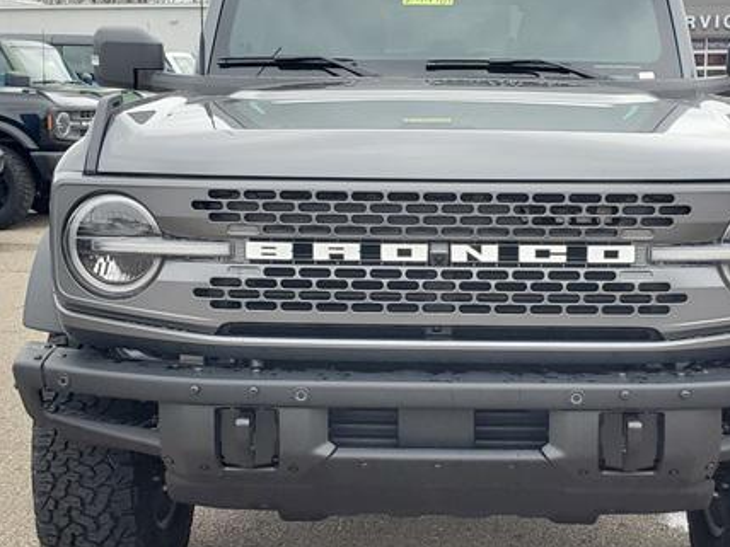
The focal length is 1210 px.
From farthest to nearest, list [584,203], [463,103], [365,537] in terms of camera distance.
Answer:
[365,537]
[463,103]
[584,203]

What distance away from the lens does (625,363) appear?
8.71 ft

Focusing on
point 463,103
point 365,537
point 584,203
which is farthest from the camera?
point 365,537

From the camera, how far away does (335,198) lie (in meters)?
2.64

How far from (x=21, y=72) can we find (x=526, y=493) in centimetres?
1197

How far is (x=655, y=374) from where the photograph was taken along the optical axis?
267 centimetres

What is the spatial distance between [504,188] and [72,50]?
52.8ft

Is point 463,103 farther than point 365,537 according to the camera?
No

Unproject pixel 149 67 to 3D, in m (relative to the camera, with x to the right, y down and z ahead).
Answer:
(-0.74, -0.71, 4.16)

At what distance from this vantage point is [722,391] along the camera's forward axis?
8.47 feet

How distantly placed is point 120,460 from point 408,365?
2.98 feet

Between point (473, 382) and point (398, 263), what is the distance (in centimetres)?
31

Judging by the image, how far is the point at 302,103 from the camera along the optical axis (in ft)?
10.9

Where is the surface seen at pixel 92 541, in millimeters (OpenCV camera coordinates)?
(-707, 697, 3191)

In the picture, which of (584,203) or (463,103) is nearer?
(584,203)

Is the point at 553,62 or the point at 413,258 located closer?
the point at 413,258

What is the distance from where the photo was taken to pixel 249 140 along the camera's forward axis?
2.79 meters

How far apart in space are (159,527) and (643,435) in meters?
1.45

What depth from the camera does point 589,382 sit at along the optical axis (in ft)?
8.50

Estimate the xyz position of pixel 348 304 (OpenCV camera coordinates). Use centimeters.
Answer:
(-4, 7, 267)

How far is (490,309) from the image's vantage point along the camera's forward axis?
2.65 meters

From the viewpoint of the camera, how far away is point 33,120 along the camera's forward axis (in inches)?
464

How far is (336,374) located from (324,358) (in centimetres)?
5
